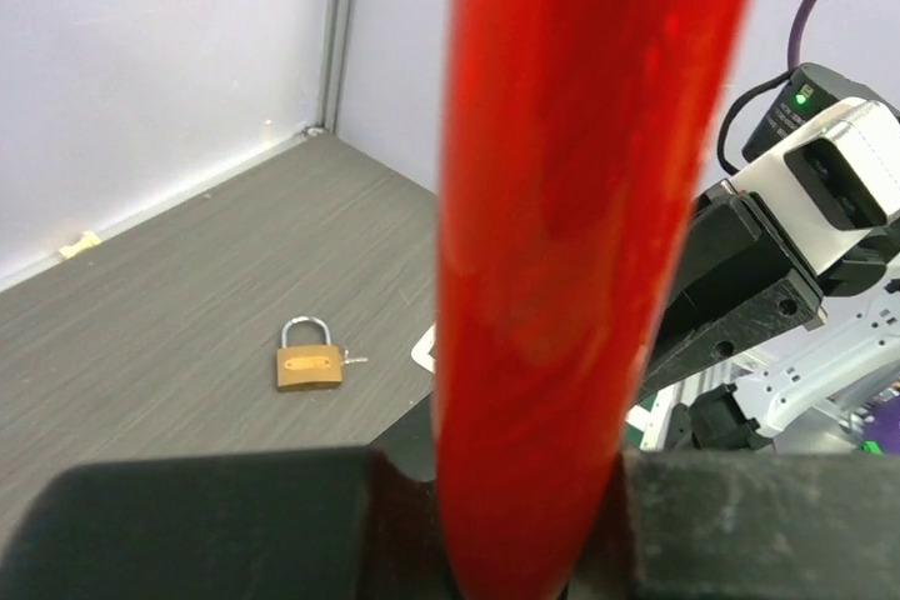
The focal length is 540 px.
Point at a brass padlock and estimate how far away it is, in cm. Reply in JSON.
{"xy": [309, 363], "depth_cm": 60.7}
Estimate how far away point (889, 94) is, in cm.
65.2
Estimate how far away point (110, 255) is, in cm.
63.1
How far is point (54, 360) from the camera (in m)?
0.529
